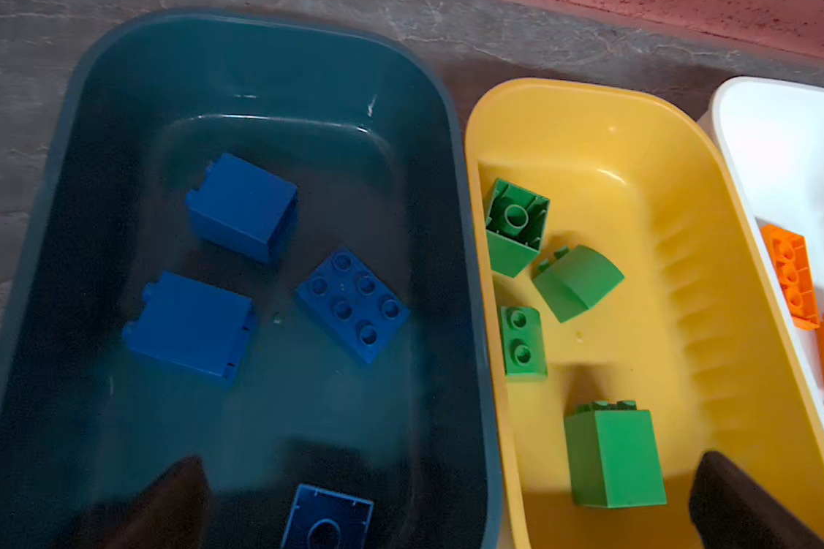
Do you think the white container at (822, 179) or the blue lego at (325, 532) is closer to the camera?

Looking at the white container at (822, 179) and the blue lego at (325, 532), the camera sits closer to the blue lego.

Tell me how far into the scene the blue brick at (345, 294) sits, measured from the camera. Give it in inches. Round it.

The blue brick at (345, 294) is at a depth of 9 in.

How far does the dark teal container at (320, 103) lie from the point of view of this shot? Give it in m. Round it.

Seen from the camera, the dark teal container at (320, 103) lies at a depth of 0.28 m.

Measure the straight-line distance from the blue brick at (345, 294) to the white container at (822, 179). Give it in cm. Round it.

Between the blue brick at (345, 294) and the white container at (822, 179), the distance is 38 cm.

